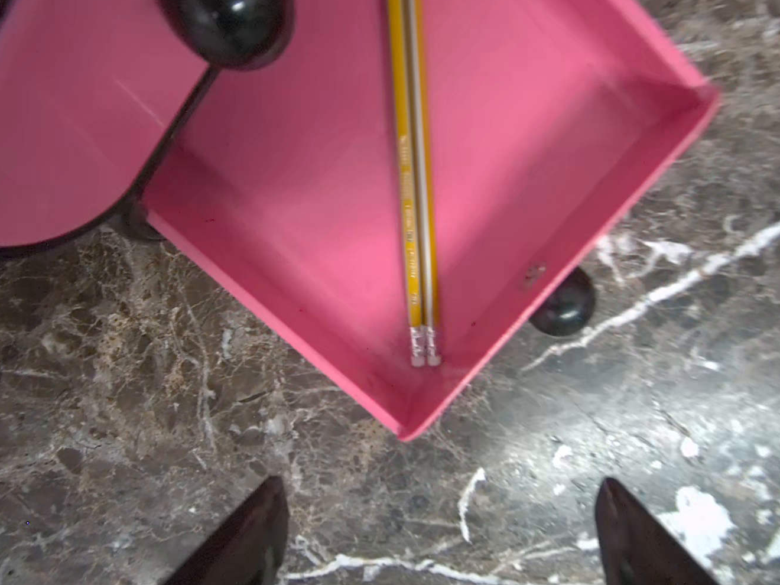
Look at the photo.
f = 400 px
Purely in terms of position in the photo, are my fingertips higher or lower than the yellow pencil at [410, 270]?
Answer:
lower
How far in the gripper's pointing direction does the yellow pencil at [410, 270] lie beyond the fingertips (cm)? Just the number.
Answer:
10.1
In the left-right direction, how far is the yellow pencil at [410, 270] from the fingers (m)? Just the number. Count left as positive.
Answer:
0.013
